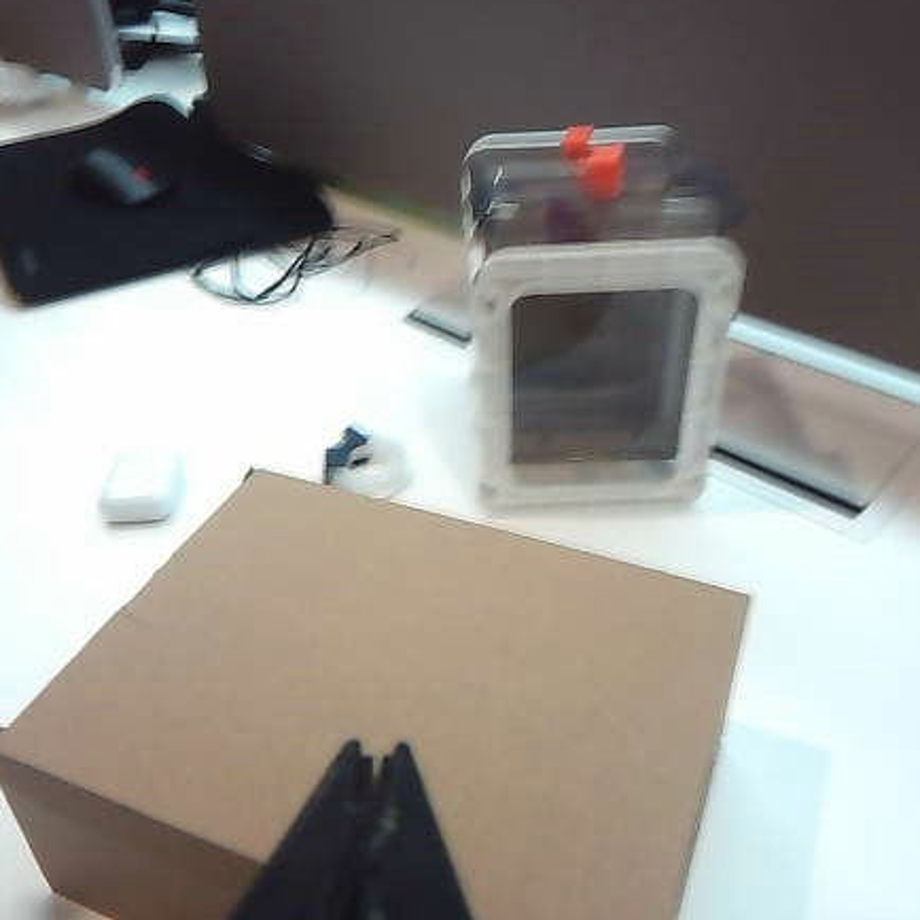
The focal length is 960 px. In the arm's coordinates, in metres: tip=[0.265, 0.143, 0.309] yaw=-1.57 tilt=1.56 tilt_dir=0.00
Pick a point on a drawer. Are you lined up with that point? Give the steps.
Drawer: at (603, 316)
Spot straight below the gripper: below the picture
Offset right in the picture ≈ 0.074 m
Offset up in the picture ≈ 0.394 m
Picture right, in the arm's axes = (cos(yaw), sin(yaw)) = (cos(-1.57), sin(-1.57)) = (0.001, -1.000)
Picture up, in the arm's axes = (-sin(yaw), cos(yaw)) = (1.000, 0.001)
Move = offset right · picture right + offset up · picture up = 0.074 · (0.001, -1.000) + 0.394 · (1.000, 0.001) = (0.394, -0.074) m
Target = tip + move = (0.265, 0.143) + (0.394, -0.074) = (0.659, 0.069) m
Distance to move = √(0.394² + (-0.074)²) = 0.401 m
Lined up (within 0.02 m)? 0.401 ≥ 0.02, so no
